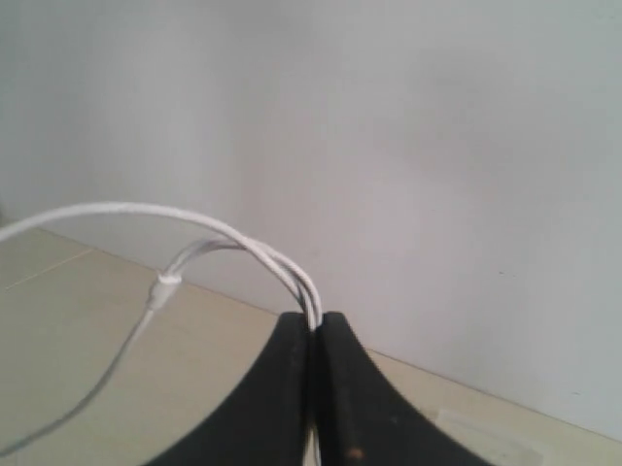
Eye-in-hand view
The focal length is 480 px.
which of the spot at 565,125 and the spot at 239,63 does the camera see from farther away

the spot at 239,63

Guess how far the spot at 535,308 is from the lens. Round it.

20 inches

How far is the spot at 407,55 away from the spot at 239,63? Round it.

9 inches

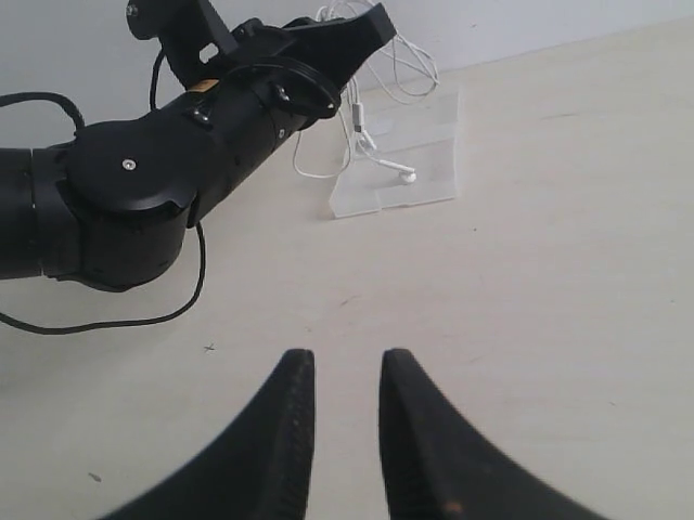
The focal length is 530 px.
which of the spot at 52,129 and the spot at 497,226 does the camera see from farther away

the spot at 52,129

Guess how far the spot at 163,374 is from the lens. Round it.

16 inches

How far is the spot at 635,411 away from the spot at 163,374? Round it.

12 inches

